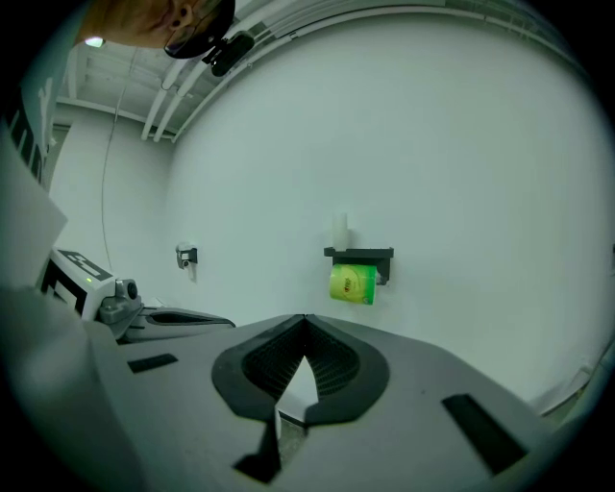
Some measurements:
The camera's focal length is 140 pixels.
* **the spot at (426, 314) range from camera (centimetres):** 31.6
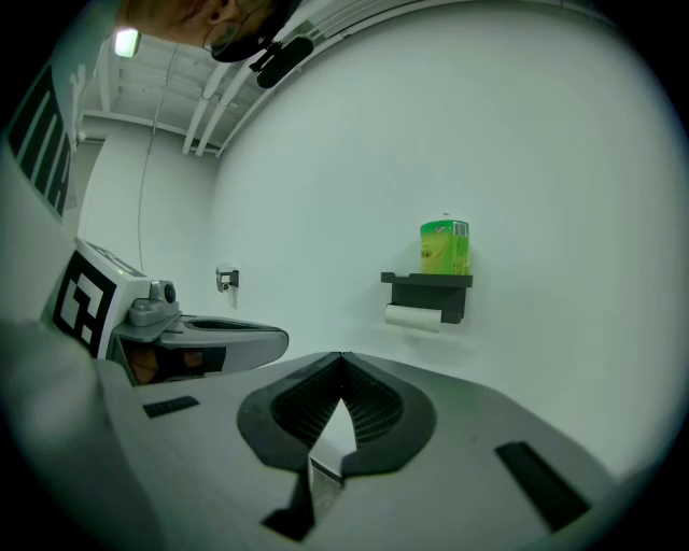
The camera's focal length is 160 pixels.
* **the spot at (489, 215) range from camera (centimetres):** 26.0
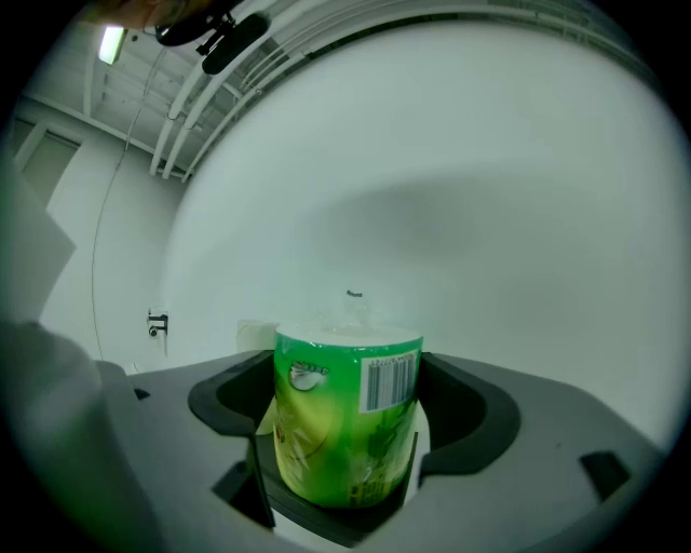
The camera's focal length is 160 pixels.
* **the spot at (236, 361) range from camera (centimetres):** 5.9
